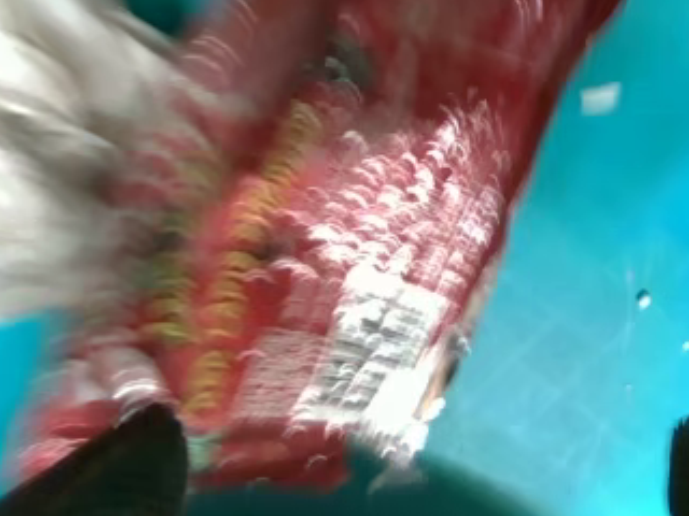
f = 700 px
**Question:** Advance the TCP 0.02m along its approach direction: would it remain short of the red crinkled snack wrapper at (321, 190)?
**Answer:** No

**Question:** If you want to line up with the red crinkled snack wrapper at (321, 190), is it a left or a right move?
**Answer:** Left

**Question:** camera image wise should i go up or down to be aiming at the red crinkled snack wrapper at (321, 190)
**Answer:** Up

